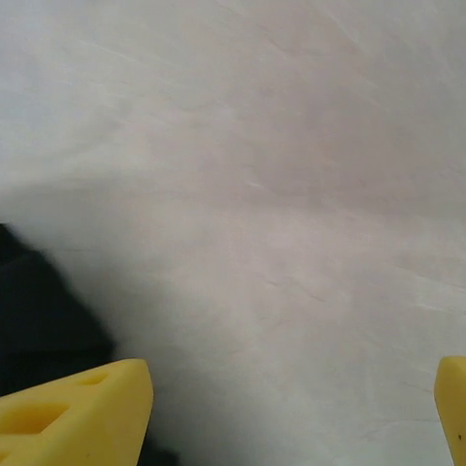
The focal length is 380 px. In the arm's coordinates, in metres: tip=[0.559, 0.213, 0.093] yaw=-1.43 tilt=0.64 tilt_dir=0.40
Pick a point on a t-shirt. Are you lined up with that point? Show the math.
T-shirt: pixel (23, 315)
Going straight down, the gripper lands at: (323, 343)
Offset right in the picture ≈ -0.113 m
Offset up in the picture ≈ 0.013 m
Picture right, in the arm's axes = (cos(yaw), sin(yaw)) = (cos(-1.43), sin(-1.43)) = (0.140, -0.990)
Picture up, in the arm's axes = (-sin(yaw), cos(yaw)) = (0.990, 0.140)
Move = offset right × picture right + offset up × picture up = -0.113 × (0.140, -0.990) + 0.013 × (0.990, 0.140) = (-0.003, 0.114) m
Goal = tip + move = (0.559, 0.213) + (-0.003, 0.114) = (0.556, 0.327) m
Distance to move = √((-0.003)² + 0.114²) = 0.114 m
Lined up (within 0.02 m)? 0.114 ≥ 0.02, so no
